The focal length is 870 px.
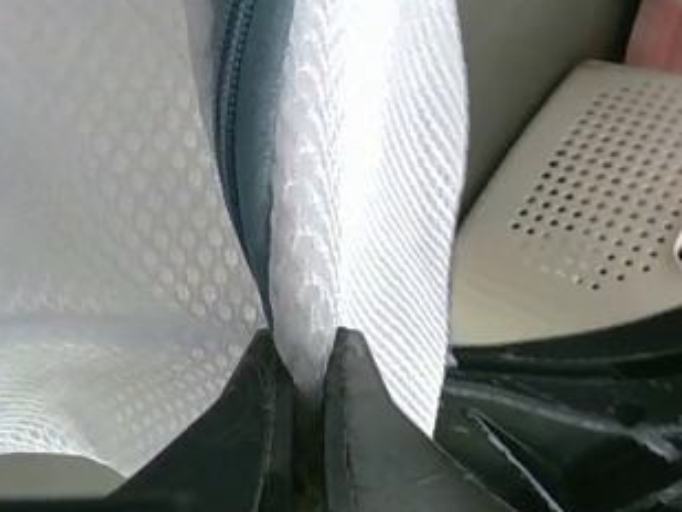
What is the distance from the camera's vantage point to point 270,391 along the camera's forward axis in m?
0.112

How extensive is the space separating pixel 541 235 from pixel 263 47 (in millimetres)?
428

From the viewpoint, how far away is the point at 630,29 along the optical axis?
0.700 metres

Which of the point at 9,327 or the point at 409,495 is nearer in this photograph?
the point at 409,495

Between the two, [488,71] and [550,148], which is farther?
[550,148]

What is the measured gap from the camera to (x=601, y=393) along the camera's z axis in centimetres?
25.0

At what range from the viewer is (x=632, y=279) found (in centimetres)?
49.5

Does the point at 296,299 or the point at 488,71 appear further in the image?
the point at 488,71

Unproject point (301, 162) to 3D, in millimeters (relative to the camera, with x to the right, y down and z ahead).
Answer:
(-6, -14, 126)

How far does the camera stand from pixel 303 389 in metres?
0.118

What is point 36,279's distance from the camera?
15.4 centimetres

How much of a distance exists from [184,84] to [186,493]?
76 millimetres

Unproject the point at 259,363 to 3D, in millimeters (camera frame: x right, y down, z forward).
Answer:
(-12, 15, 124)

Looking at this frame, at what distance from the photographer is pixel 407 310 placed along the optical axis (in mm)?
213

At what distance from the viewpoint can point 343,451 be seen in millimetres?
92

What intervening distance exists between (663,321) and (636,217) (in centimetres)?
26.8

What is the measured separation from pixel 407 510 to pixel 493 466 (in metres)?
0.201

